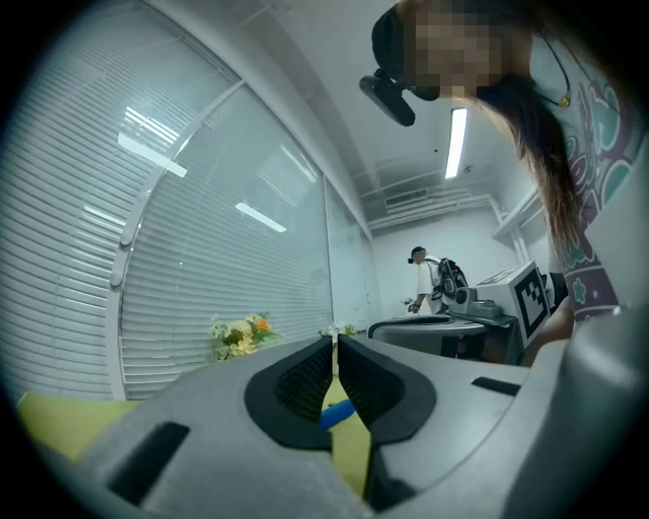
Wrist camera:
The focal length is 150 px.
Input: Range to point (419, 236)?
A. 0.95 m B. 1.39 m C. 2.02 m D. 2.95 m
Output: D
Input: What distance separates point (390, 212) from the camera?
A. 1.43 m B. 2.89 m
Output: B
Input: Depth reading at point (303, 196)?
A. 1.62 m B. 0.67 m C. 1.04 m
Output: C
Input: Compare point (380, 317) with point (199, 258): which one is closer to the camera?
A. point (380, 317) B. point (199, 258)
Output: B
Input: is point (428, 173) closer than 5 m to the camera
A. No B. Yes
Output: B
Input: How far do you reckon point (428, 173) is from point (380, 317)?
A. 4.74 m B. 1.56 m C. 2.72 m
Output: C
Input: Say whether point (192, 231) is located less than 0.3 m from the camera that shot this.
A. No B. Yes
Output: A
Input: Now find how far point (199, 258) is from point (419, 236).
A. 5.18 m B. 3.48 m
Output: B
